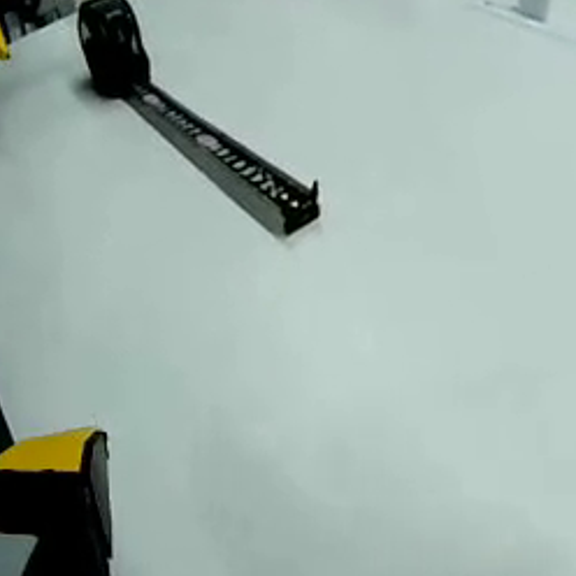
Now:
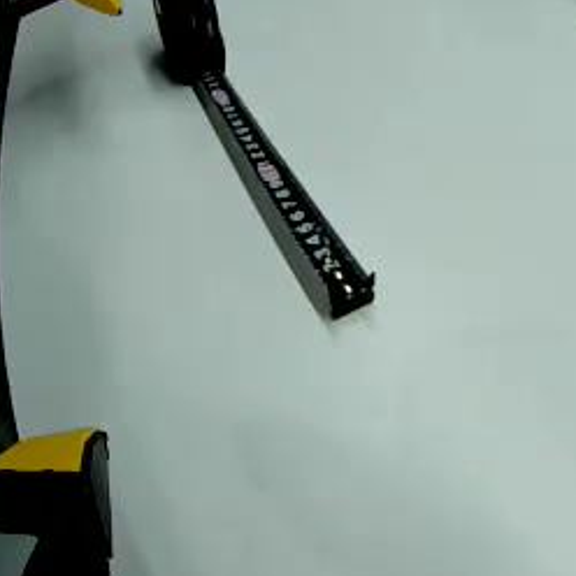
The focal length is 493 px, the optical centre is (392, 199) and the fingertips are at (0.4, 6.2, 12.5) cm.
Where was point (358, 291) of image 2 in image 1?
[304, 205]
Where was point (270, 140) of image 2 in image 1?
[202, 118]
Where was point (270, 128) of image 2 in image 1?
[200, 114]
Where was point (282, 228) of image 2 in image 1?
[227, 177]
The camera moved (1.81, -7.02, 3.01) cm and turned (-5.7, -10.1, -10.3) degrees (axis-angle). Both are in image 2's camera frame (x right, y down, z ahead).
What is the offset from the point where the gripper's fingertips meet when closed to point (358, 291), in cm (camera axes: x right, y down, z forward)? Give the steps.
Same point in image 1: (304, 205)
Lens distortion: small
Corrected for the turn = (304, 205) rotated by (5.7, 10.1, 10.3) degrees = (396, 148)
Shift in y = 148 - 291 = -143 px
Pixels from centre = 148 - 199 = -51 px
Depth = (focal length * move down - pixels from centre * move ahead) / shift = (493 * (-7.02) - (-51) * 3.01) / (-143) = (-3460.86 - (-153.51)) / (-143) = -3307.35 / (-143) = 23.1 cm
Right of the camera = (x - centre x) * depth / focal length = (358 - 392) * 23.1 / 493 = -1.6 cm
Down from the camera = (y - centre y) * depth / focal length = (291 - 199) * 23.1 / 493 = 4.3 cm
From the fingertips = (right, down, depth) - fingertips = (-1.6, 4.3, 23.1) - (0.4, 6.2, 12.5) = (-2.0, -1.9, 10.6) cm
Between the fingers? no
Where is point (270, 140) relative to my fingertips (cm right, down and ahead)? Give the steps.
Same point in image 1: (202, 118)
Lens distortion: large, but it mostly cancels out here
Corrected for the turn = (202, 118) rotated by (5.7, 10.1, 10.3) degrees = (314, 47)
Shift in y = 47 - 140 = -93 px
Pixels from centre = 47 - 199 = -152 px
Depth = (focal length * move down - pixels from centre * move ahead) / shift = (493 * (-7.02) - (-152) * 3.01) / (-93) = (-3460.86 - (-457.52)) / (-93) = -3003.34 / (-93) = 32.3 cm
Right of the camera: about -8.2 cm
Down from the camera: about -3.9 cm
From the fingertips = (right, down, depth) - fingertips = (-8.2, -3.9, 32.3) - (0.4, 6.2, 12.5) = (-8.6, -10.1, 19.8) cm
Between the fingers? no
